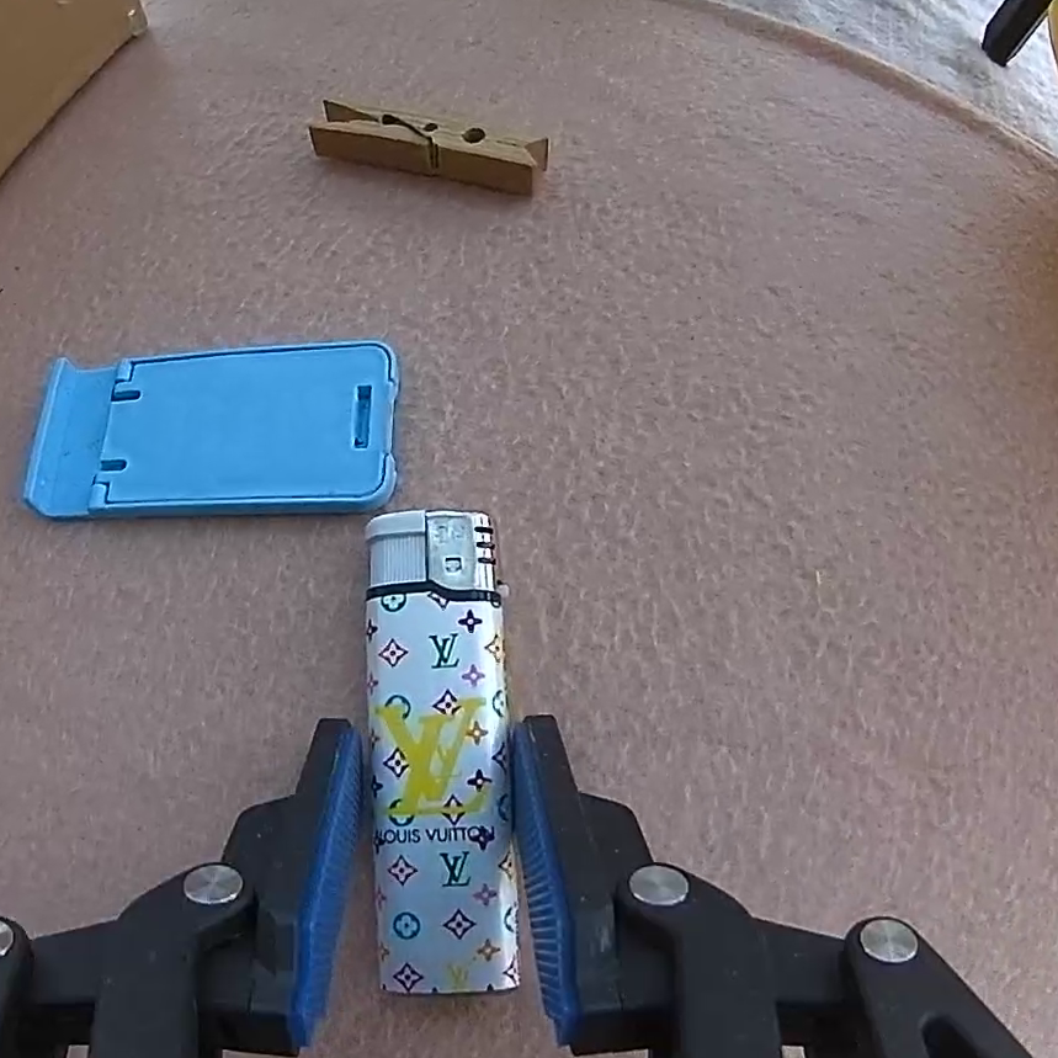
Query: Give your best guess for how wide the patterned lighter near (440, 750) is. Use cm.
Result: 2 cm
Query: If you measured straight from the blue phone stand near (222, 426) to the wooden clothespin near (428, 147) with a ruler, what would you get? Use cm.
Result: 8 cm
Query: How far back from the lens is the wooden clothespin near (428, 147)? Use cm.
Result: 16 cm
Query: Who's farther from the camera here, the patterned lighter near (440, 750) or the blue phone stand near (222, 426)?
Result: the blue phone stand
